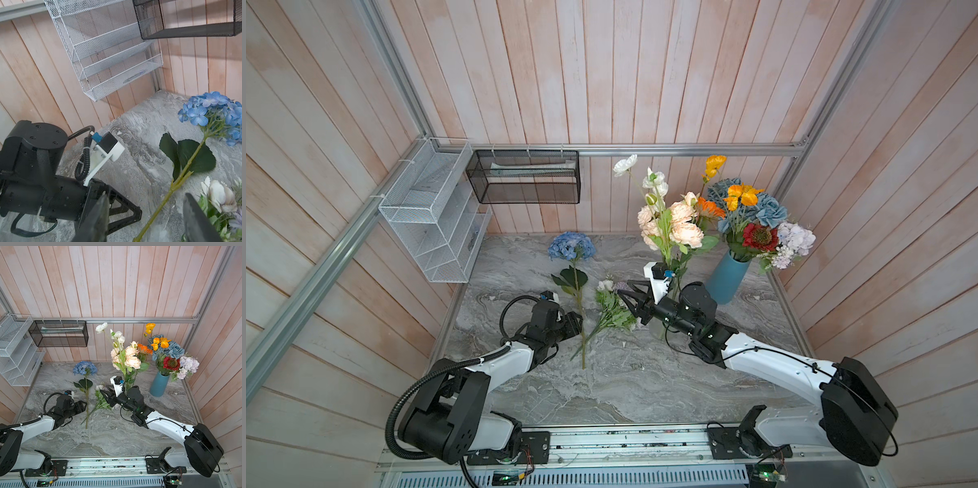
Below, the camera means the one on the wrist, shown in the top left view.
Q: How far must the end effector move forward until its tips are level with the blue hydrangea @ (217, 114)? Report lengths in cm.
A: 28.6 cm.
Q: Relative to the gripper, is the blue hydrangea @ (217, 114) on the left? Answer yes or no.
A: No.
